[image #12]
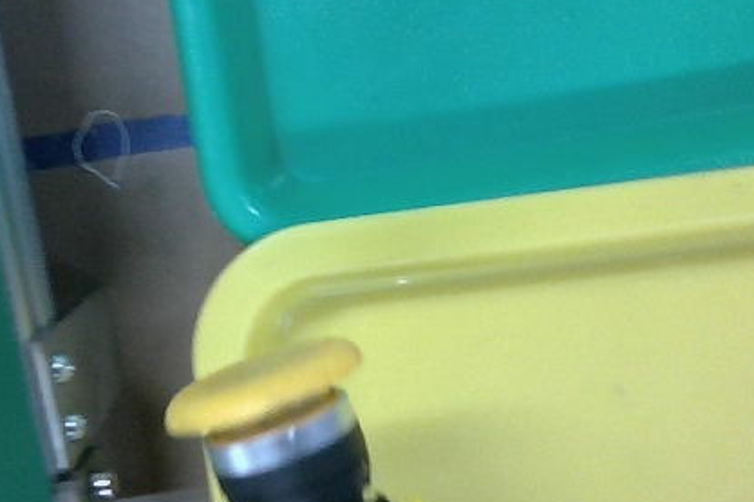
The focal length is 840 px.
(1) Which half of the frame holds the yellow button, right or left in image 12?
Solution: Left.
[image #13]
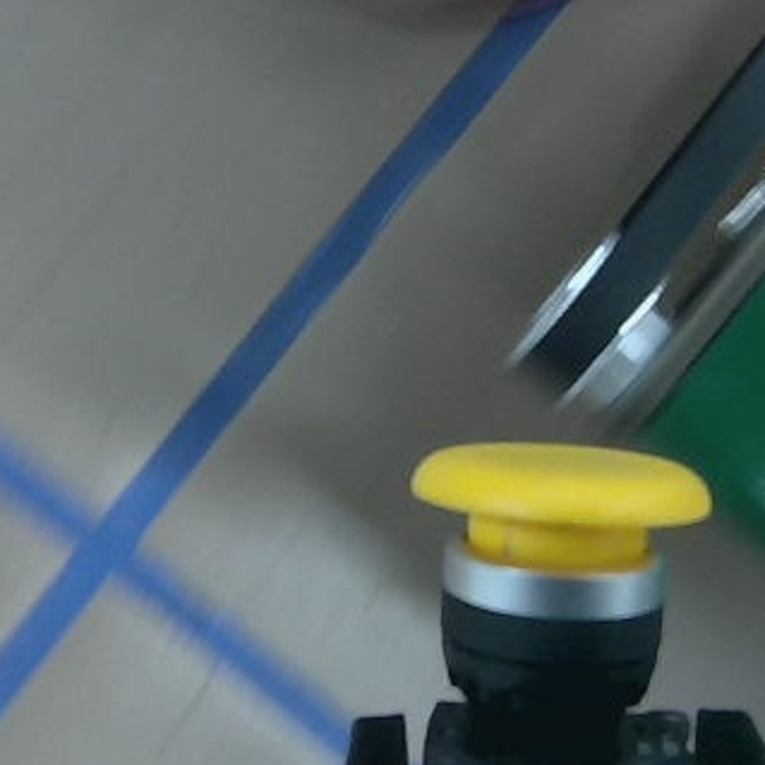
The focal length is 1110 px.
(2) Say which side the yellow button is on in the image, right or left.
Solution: Right.
